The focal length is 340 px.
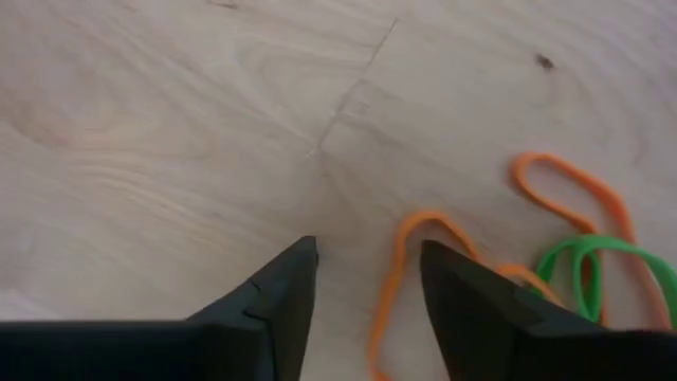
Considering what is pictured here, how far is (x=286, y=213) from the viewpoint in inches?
4.11

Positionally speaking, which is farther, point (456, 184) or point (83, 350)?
point (456, 184)

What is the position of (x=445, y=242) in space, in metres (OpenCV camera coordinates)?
(0.032, 0.015, 0.104)

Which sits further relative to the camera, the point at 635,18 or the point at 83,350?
the point at 635,18

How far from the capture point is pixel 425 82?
3.98 inches

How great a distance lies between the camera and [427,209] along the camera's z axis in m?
0.10

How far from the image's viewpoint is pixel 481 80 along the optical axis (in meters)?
0.10

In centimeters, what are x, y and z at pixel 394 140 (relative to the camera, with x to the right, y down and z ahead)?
(1.6, -1.5, 10.2)

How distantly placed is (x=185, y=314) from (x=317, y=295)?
0.04 meters

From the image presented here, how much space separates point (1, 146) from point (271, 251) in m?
0.09

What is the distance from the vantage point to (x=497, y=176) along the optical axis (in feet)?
0.34

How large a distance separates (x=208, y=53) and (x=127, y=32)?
0.084 feet

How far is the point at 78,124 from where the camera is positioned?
104 millimetres

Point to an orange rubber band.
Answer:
(398, 261)

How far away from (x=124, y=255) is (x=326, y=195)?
6.6cm

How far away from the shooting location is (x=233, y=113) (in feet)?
0.34

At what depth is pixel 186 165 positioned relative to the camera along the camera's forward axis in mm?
104
